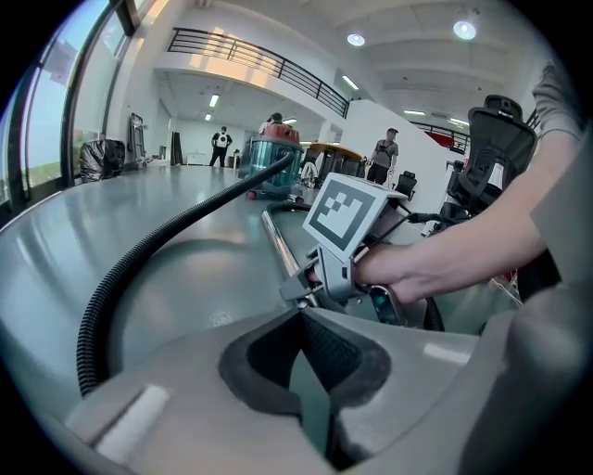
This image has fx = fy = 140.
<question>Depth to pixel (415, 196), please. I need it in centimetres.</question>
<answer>I'd say 324.6 centimetres.</answer>
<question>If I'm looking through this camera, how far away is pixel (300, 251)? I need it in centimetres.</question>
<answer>Estimated at 38.2 centimetres.</answer>
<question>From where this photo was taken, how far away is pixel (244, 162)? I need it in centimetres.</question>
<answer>Maybe 95.4 centimetres.</answer>
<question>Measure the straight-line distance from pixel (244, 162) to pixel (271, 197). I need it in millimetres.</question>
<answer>Just about 401 millimetres.</answer>
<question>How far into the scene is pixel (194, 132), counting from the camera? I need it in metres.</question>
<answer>Depth: 5.239 metres.</answer>
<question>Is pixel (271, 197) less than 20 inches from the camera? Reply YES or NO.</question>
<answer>NO</answer>
